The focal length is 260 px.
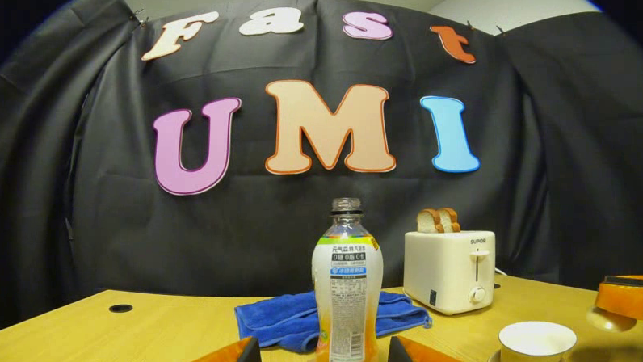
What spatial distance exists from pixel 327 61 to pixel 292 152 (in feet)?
1.26

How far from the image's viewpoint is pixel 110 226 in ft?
1.66

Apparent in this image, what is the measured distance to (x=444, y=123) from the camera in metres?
0.77

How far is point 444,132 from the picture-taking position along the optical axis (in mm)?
756

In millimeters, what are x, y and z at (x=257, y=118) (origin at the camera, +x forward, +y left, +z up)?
(668, 170, 197)

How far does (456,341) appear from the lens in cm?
24.8

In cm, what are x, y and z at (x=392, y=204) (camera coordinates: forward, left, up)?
(65.9, -18.8, -6.5)

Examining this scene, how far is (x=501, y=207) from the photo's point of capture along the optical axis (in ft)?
2.31

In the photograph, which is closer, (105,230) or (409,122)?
(105,230)

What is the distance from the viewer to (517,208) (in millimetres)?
689

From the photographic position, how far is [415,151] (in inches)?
28.17

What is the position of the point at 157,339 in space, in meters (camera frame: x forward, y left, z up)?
(0.254, 0.248, -0.248)

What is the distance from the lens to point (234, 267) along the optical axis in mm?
585

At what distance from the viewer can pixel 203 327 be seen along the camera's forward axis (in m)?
0.32

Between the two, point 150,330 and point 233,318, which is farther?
point 233,318

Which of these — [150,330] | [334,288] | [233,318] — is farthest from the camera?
[233,318]

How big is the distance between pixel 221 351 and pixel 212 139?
25.25 inches

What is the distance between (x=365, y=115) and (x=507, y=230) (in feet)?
2.06

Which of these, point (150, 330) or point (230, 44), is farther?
point (230, 44)

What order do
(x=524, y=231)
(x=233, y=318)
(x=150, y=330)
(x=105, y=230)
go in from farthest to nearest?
(x=524, y=231) > (x=105, y=230) > (x=233, y=318) > (x=150, y=330)

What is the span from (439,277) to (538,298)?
0.883 feet

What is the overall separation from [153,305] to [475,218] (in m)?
0.91

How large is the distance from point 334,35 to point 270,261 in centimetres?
85.8
